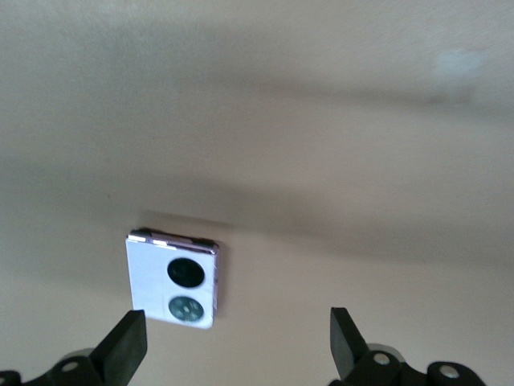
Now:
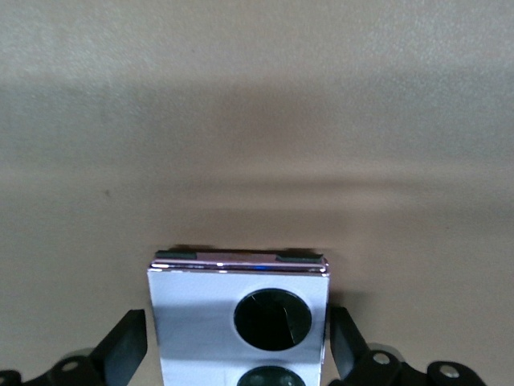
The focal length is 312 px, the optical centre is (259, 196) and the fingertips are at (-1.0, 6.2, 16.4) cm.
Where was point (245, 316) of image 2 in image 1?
[173, 269]
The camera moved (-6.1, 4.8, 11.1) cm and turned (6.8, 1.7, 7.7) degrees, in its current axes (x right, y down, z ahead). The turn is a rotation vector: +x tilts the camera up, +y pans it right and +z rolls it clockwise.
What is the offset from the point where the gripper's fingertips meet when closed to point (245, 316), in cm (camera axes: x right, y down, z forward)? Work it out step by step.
In image 1: (173, 269)
Lens distortion: small
Without the rotation = (173, 269) rotated by (-6.8, -1.7, -7.7) degrees = (173, 322)
Shift in x = 173 − 245 = -72 px
Pixels from centre = 173 − 259 = -86 px
Depth = (focal length × move right − pixels from centre × move ahead) ÷ shift = (312 × (-6.1) − (-86) × 11.1) ÷ (-72) = (-1903.2 − (-954.6)) ÷ (-72) = -948.6 ÷ (-72) = 13.2 cm
Right of the camera = (x − centre x) × depth ÷ focal length = (245 − 259) × 13.2 ÷ 312 = -0.6 cm
Down from the camera = (y − centre y) × depth ÷ focal length = (316 − 196) × 13.2 ÷ 312 = 5.1 cm
Offset = (right, down, depth) − fingertips = (-0.6, 5.1, 13.2) − (-1.0, 6.2, 16.4) = (0.4, -1.1, -3.2) cm
If I closed now, would that point be between the fingertips? maybe
